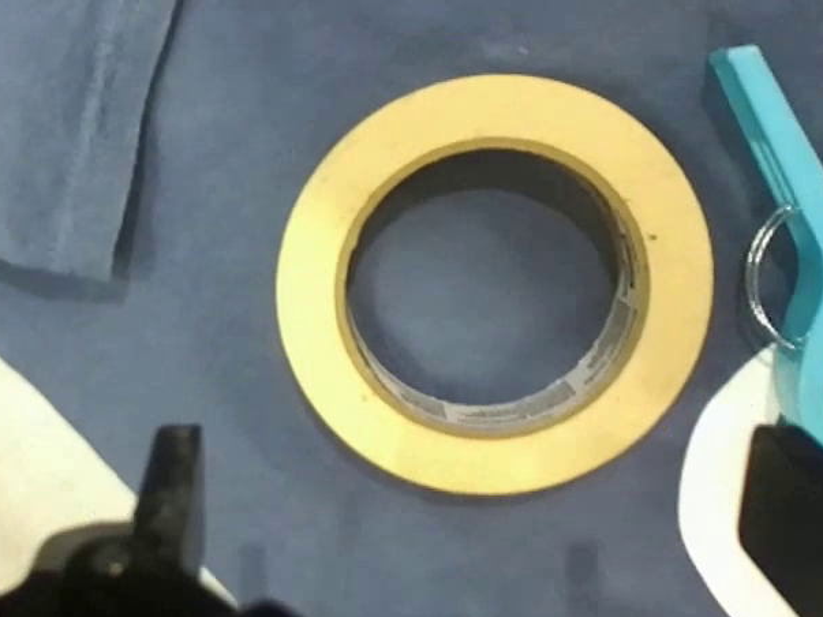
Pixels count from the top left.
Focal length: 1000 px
[request] open gripper how much for the tape at 522,445, in inches?
[reply] 4.7
